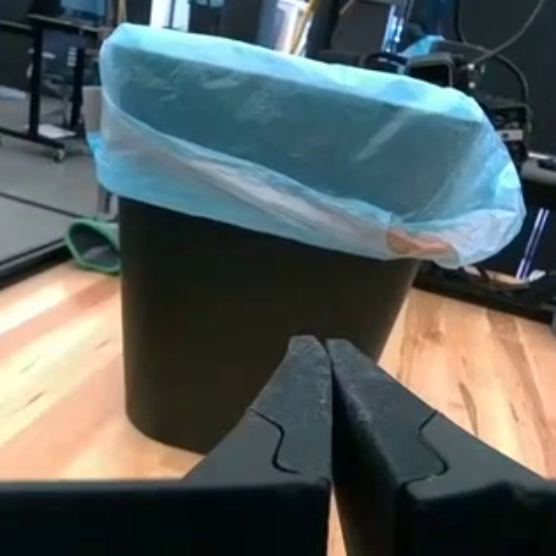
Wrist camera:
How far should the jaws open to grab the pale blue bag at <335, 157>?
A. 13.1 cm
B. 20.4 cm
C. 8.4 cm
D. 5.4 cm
C
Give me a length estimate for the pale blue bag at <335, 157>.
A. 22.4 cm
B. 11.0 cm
A
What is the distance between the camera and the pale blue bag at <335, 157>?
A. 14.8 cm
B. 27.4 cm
B
